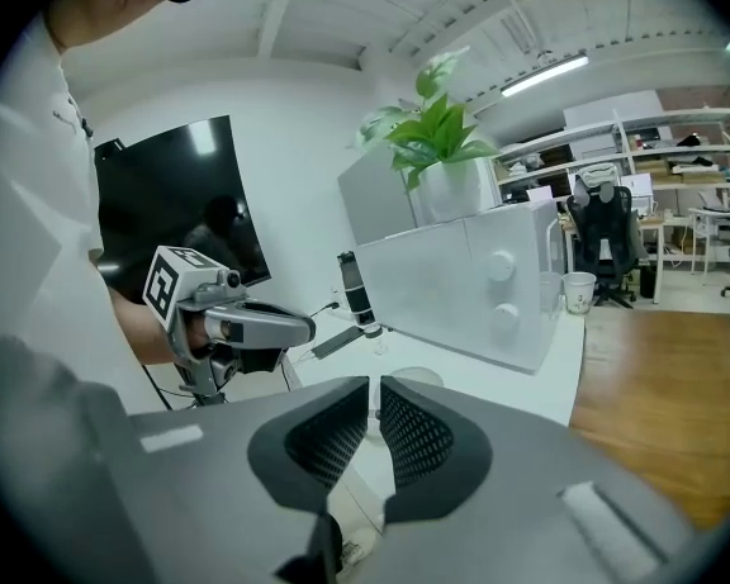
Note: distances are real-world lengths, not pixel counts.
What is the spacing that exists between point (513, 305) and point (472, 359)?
0.495 ft

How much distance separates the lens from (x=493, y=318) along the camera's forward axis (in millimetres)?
253

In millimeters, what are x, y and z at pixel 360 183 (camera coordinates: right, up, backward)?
(-31, 624, -1006)

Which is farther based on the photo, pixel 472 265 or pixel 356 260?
pixel 356 260

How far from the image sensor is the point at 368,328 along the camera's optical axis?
58.1 centimetres

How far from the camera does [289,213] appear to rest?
1.053 meters

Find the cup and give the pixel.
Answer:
[416,376]

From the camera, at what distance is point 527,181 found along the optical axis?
7.143 ft

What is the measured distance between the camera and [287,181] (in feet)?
3.363

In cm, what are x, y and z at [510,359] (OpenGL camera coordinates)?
(23.1, -11.0, -25.1)

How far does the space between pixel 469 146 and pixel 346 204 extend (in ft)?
3.595

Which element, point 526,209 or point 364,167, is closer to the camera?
point 526,209

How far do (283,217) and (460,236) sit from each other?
1058 mm

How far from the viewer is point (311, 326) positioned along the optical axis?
0.187 meters

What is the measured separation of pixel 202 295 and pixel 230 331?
5.0 cm

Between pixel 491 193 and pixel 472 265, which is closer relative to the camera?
pixel 472 265

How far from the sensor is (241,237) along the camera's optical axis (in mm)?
618

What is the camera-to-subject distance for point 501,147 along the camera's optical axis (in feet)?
8.311
